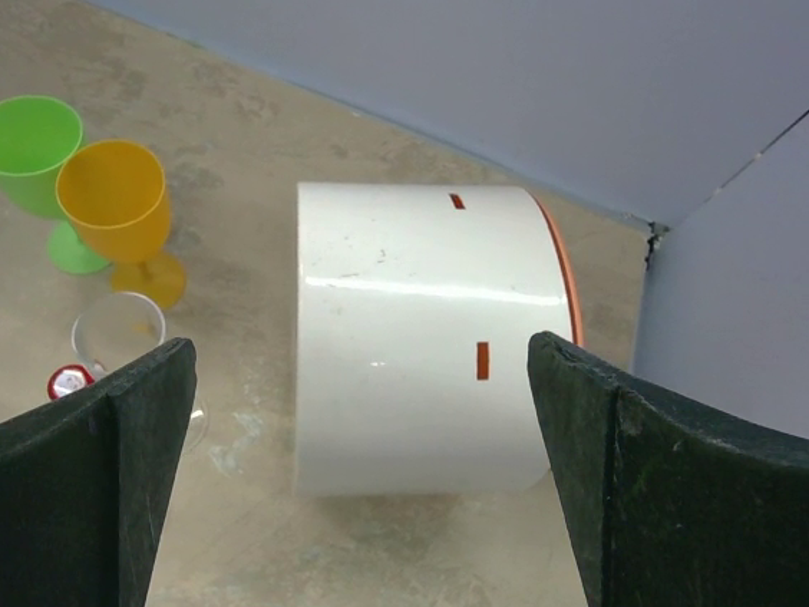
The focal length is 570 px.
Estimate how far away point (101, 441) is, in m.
0.097
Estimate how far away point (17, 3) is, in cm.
74.2
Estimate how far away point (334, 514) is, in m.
0.503
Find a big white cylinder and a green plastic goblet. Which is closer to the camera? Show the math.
Big white cylinder: at (428, 283), depth ~ 33.7 cm
Green plastic goblet: at (23, 139), depth ~ 48.0 cm
Compare the depths: 33.7 < 48.0
Answer: big white cylinder
